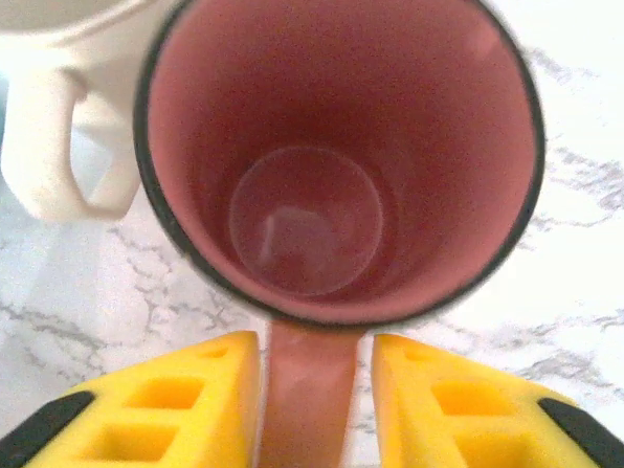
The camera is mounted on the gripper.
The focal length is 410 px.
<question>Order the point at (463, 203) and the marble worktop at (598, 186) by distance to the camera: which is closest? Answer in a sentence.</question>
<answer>Between the point at (463, 203) and the marble worktop at (598, 186), the one more in the foreground is the point at (463, 203).</answer>
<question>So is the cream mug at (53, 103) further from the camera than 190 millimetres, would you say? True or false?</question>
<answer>false</answer>
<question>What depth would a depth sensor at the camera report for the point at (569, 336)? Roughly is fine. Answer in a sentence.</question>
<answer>In this image, the depth of the point at (569, 336) is roughly 197 millimetres.</answer>
